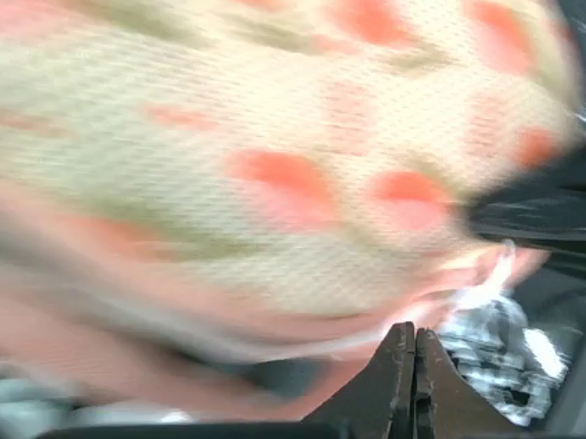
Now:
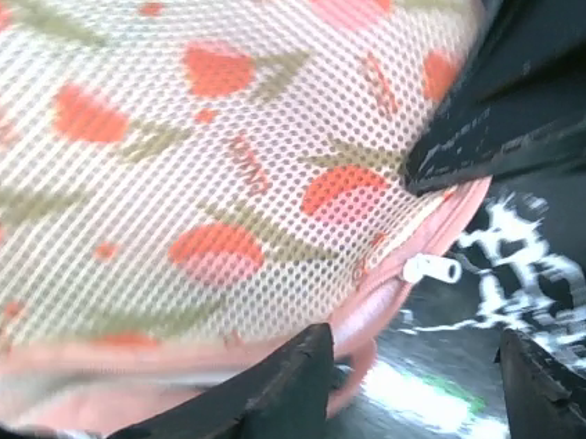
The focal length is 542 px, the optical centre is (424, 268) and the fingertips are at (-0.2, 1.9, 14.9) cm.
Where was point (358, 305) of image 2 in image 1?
[404, 305]
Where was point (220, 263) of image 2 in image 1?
[266, 201]
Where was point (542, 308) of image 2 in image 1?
[493, 347]
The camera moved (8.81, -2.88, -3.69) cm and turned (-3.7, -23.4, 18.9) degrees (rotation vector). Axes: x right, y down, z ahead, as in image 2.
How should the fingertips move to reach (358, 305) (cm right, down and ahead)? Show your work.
In image 1: (404, 305)
Lens distortion: small
With the camera's turn undone = (404, 305) rotated by (3.7, 23.4, -18.9) degrees = (639, 238)
Disparity in x = 639 - 358 = 281 px
Pixels from centre = 639 - 424 = 215 px
Depth = (focal length * move right - pixels from centre * move ahead) / disparity = (542 * 8.81 - 215 * (-3.69)) / 281 = (4775.02 - (-793.35)) / 281 = 5568.37 / 281 = 19.8 cm
Right of the camera = (x - centre x) * depth / focal length = (358 - 424) * 19.8 / 542 = -2.4 cm
Down from the camera = (y - centre y) * depth / focal length = (305 - 268) * 19.8 / 542 = 1.4 cm
Offset = (right, down, depth) - fingertips = (-2.4, 1.4, 19.8) - (-0.2, 1.9, 14.9) = (-2.2, -0.5, 4.9) cm
If I closed now, would that point be between the fingertips? no
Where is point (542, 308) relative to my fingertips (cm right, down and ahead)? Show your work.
In image 1: (493, 347)
Lens distortion: small
With the camera's turn undone = (493, 347) rotated by (3.7, 23.4, -18.9) degrees = (761, 250)
Disparity in x = 761 - 542 = 219 px
Pixels from centre = 761 - 424 = 337 px
Depth = (focal length * move right - pixels from centre * move ahead) / disparity = (542 * 8.81 - 337 * (-3.69)) / 219 = (4775.02 - (-1243.53)) / 219 = 6018.55 / 219 = 27.5 cm
Right of the camera = (x - centre x) * depth / focal length = (542 - 424) * 27.5 / 542 = 6.0 cm
Down from the camera = (y - centre y) * depth / focal length = (308 - 268) * 27.5 / 542 = 2.0 cm
Offset = (right, down, depth) - fingertips = (6.0, 2.0, 27.5) - (-0.2, 1.9, 14.9) = (6.2, 0.1, 12.6) cm
If I closed now, would that point be between the fingertips? no
